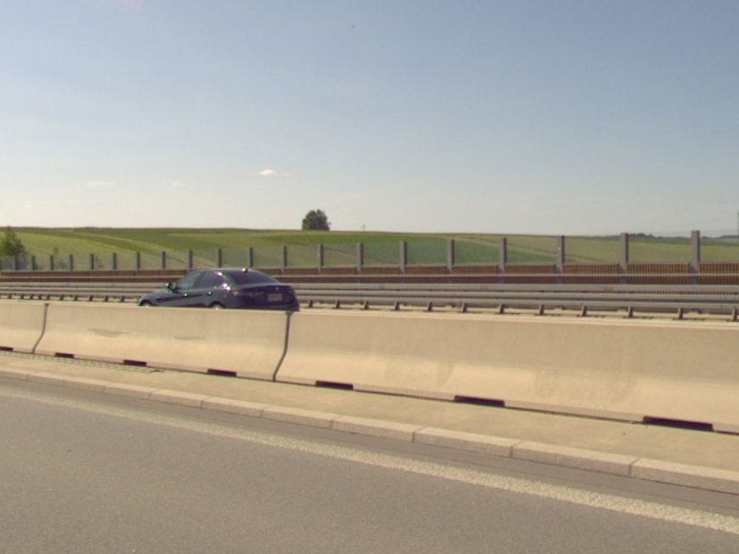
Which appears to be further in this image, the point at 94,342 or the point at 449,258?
the point at 449,258

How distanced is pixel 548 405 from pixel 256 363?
13.9ft

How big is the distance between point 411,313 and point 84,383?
660cm

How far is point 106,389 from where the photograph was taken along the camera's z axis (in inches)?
467

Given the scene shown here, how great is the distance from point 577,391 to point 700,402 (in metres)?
1.14

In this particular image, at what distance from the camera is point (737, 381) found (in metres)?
6.90

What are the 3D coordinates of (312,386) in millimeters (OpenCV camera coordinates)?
(-625, 1196, 10067)

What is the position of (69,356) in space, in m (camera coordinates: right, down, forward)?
(-4.61, 1.19, 13.97)

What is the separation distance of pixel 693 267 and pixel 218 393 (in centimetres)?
1533

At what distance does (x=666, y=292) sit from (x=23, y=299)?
35652 millimetres

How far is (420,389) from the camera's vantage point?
902cm

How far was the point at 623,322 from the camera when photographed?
2358cm

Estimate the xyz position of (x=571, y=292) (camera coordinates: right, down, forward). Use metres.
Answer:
(5.67, 0.41, 24.60)

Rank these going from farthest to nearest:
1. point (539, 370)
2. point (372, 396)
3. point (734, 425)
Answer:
point (372, 396)
point (539, 370)
point (734, 425)

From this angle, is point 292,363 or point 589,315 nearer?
point 292,363

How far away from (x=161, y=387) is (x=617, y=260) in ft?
50.2

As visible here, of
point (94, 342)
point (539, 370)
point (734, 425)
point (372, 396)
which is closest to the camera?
point (734, 425)

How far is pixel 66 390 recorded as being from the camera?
11.9 metres

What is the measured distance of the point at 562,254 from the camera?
24897 mm

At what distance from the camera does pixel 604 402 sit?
755cm

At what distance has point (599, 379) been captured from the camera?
769 cm

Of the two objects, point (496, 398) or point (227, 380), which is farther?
point (227, 380)

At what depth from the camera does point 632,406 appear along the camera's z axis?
743 centimetres
